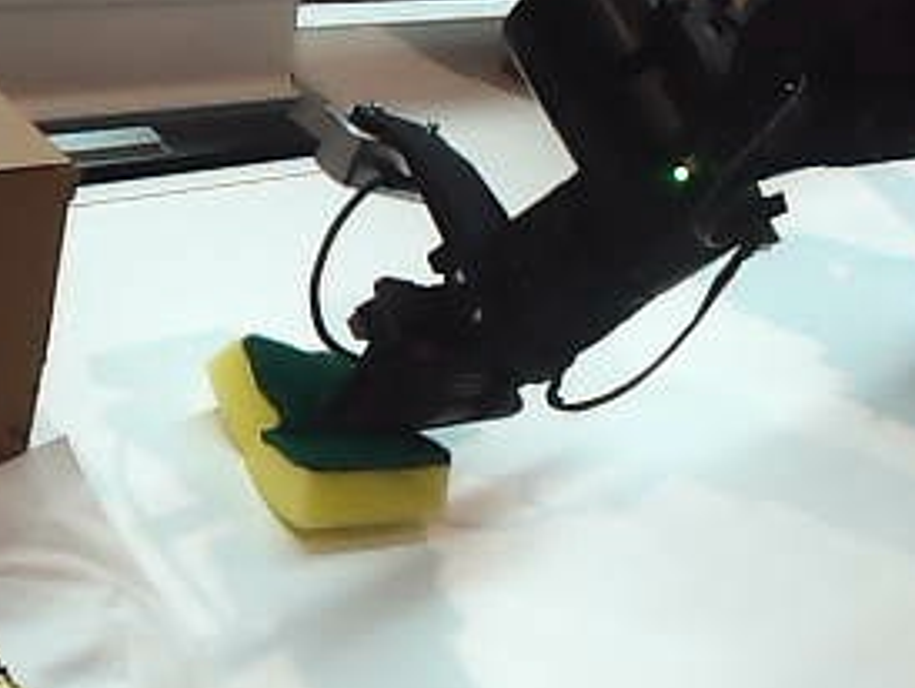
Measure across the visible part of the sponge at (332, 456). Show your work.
Actual size ≈ 10.2 cm
Endpoints: (225, 352), (403, 524)
Size in pixels = √((403 − 225)² + (524 − 352)²) = 248 px
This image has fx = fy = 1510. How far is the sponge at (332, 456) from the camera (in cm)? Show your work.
Depth = focal length × actual size / size in pixels = 1510 × 10.2 / 248 = 62.1 cm
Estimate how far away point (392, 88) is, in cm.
98.7
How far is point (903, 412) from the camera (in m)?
0.85
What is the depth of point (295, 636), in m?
0.56
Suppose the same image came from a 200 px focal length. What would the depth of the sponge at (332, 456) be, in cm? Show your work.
Depth = focal length × actual size / size in pixels = 200 × 10.2 / 248 = 8.2 cm
